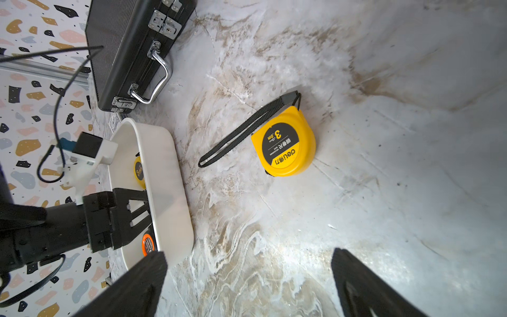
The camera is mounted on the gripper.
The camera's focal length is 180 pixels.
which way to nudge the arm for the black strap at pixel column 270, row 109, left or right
right
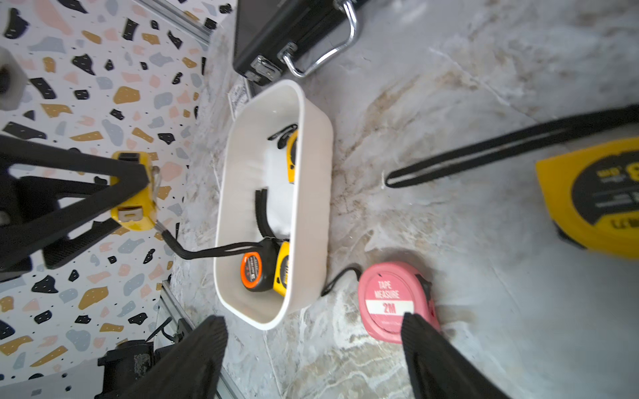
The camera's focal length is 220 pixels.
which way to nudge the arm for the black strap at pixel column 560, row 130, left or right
right
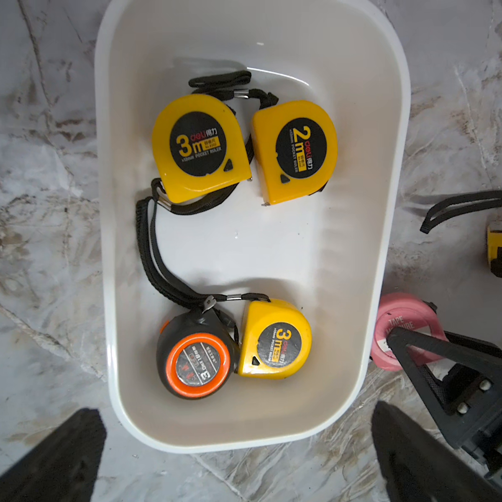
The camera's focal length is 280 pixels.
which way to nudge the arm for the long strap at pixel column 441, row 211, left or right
right
